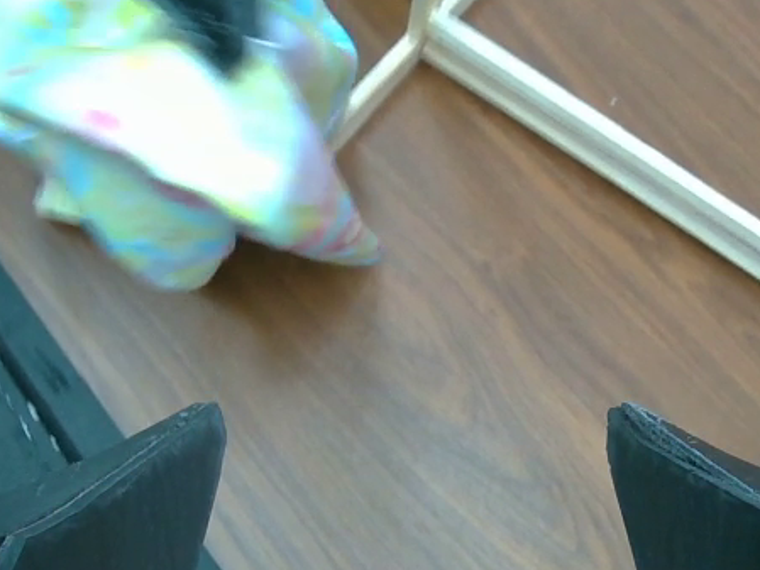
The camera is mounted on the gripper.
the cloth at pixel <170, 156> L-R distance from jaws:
7.5 centimetres to the left
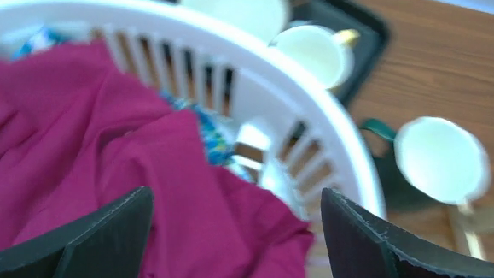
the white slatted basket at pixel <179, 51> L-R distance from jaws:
6.2 centimetres to the left
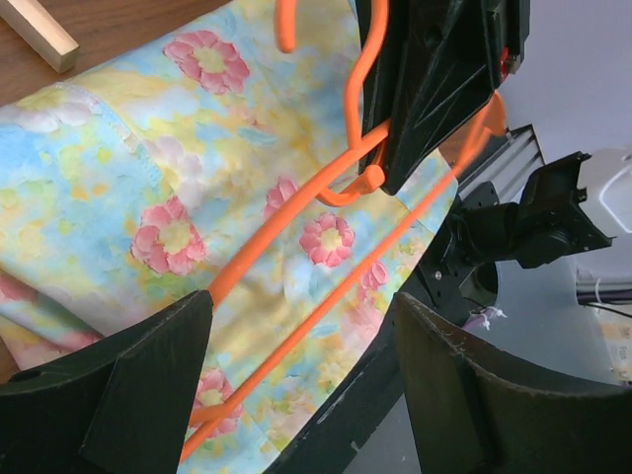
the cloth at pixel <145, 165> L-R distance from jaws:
8.2 centimetres to the left
